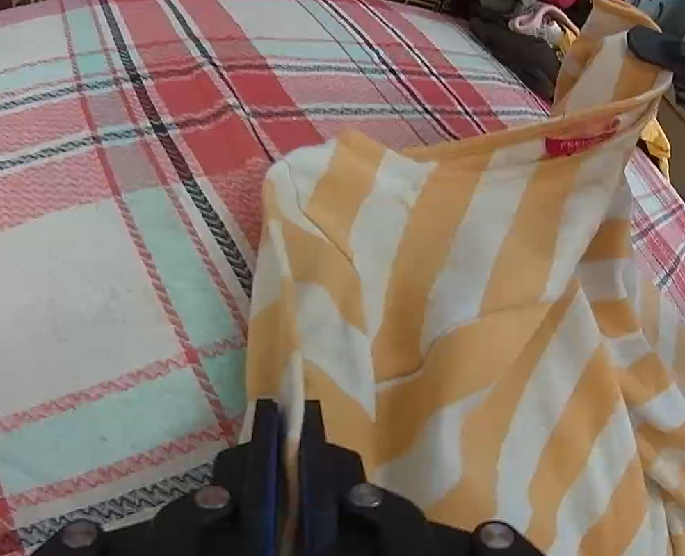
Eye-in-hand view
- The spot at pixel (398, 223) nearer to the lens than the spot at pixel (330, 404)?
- No.
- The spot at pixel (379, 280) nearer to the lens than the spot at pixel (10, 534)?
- No.
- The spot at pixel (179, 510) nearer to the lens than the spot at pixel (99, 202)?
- Yes.
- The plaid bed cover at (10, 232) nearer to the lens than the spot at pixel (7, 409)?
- No.
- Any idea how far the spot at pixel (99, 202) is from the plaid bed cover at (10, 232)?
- 4.3 cm.
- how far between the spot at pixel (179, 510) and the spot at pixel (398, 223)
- 15.2 cm.
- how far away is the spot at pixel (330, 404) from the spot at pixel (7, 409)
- 11.3 cm.
